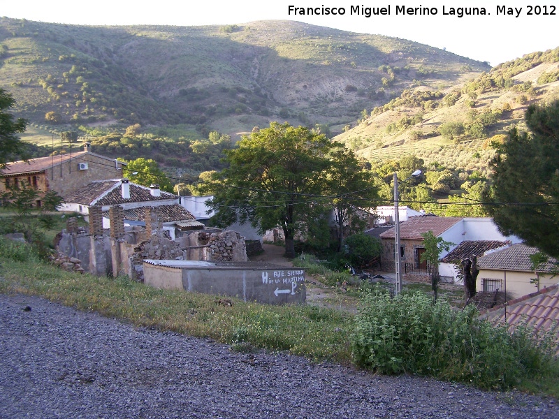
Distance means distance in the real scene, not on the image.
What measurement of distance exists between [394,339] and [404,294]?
3.59 feet

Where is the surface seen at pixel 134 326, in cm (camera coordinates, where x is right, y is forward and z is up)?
(-232, 788, -187)

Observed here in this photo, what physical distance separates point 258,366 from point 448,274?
2506 centimetres

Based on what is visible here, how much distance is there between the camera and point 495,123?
64.9m

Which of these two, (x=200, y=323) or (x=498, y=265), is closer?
(x=200, y=323)

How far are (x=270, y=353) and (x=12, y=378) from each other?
3.07 metres

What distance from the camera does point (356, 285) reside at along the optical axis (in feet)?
78.3

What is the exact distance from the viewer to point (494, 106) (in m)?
71.1

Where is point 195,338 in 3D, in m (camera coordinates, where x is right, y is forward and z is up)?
(-1.23, 7.27, -1.90)

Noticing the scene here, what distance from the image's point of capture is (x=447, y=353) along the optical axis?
5.66 m

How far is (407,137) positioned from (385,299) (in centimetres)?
6944

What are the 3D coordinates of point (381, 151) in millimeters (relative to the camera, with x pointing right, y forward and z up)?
(14605, 70375, 8324)

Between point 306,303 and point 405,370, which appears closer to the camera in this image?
point 405,370

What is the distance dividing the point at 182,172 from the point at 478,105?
47.6m

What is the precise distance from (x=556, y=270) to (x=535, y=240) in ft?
14.5

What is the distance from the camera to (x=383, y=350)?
5758mm

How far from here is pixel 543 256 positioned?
16.2 meters

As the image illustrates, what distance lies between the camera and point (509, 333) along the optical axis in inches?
247

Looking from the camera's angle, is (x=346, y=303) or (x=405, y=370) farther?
(x=346, y=303)

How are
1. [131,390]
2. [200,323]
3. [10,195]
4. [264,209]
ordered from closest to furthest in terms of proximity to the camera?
1. [131,390]
2. [200,323]
3. [10,195]
4. [264,209]

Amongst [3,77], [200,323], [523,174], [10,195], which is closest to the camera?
[200,323]

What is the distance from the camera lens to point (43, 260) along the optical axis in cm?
1588

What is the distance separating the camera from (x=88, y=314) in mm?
8625
